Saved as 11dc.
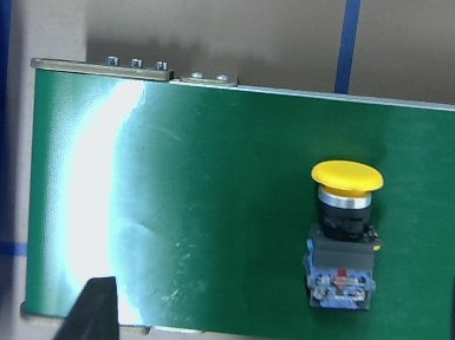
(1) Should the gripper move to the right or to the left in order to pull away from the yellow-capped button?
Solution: left
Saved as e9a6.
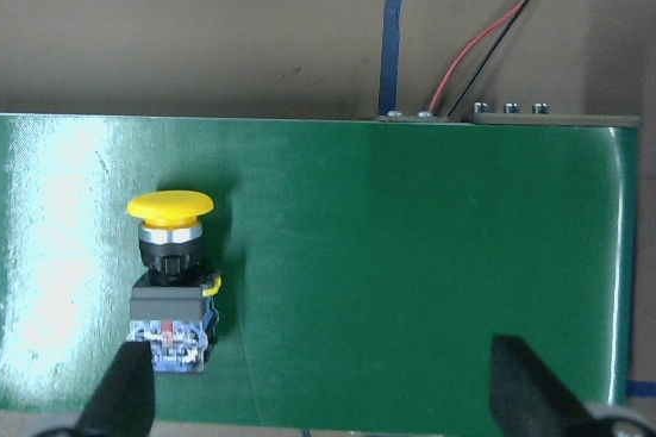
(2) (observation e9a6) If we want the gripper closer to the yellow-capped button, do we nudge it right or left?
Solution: left
